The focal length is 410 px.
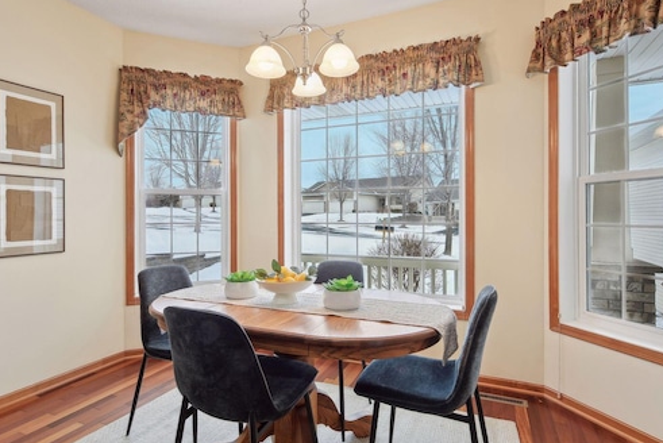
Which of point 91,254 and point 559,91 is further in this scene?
point 91,254

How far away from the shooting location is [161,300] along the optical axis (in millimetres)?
2060

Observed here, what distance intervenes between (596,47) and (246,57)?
2726 mm

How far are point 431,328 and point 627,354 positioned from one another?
4.59 feet

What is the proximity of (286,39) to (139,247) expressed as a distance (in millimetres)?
2198

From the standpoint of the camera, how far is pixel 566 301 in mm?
2585

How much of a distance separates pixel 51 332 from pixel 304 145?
239cm

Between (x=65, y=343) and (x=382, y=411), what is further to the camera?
(x=65, y=343)

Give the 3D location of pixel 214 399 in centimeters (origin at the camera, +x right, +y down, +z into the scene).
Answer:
(-44, 66, 151)

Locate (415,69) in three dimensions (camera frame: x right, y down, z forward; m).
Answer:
(0.61, -1.10, 2.94)

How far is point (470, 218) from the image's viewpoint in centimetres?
288

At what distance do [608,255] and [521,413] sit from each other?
1099 mm

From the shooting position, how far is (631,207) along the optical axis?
2.34 metres

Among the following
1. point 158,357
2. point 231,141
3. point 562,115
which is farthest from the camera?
point 231,141

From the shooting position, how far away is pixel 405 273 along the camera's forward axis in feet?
10.6

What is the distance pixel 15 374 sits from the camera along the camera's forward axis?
266 cm

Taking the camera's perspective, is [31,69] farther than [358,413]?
Yes

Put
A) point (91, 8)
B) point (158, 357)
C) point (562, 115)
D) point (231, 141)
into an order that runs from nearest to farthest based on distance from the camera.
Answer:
point (158, 357) → point (562, 115) → point (91, 8) → point (231, 141)

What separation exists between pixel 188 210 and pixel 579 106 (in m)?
3.12

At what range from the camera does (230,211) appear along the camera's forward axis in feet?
12.2

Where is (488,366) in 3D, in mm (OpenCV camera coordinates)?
(1099, 1019, 2837)

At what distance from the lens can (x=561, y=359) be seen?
258cm

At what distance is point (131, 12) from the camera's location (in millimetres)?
3089
